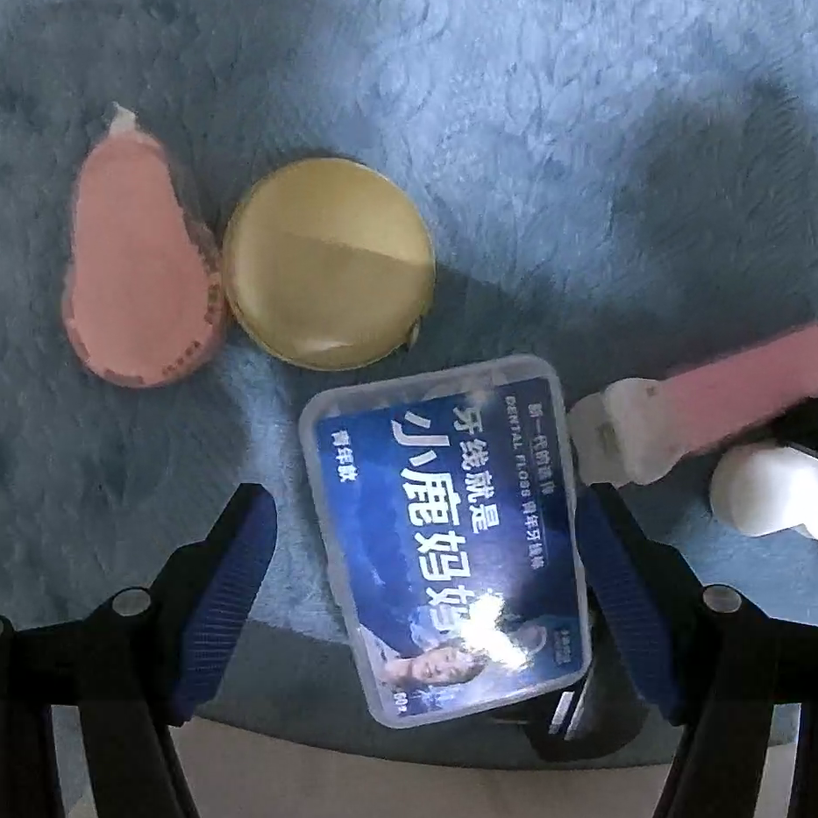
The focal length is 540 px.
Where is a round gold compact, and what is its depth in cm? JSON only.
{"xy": [330, 264], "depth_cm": 12.1}
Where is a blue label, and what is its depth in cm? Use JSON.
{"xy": [455, 549], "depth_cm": 10.9}
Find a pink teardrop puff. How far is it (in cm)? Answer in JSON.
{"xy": [139, 268], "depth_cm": 11.8}
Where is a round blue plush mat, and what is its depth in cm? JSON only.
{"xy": [508, 32], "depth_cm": 14.2}
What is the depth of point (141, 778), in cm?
4.1
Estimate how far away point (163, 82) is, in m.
0.13
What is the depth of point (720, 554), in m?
0.15
